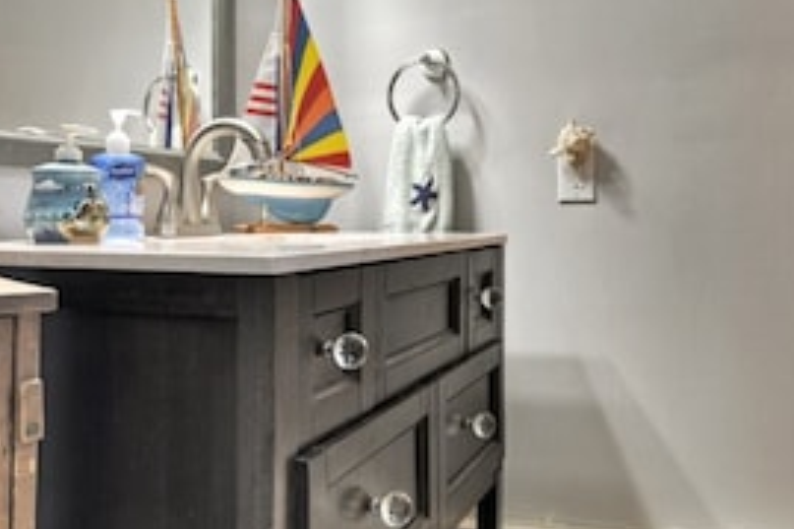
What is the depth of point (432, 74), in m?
1.83
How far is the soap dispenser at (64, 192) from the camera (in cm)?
101.9
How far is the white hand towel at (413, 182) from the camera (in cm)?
177.5
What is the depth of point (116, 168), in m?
1.12
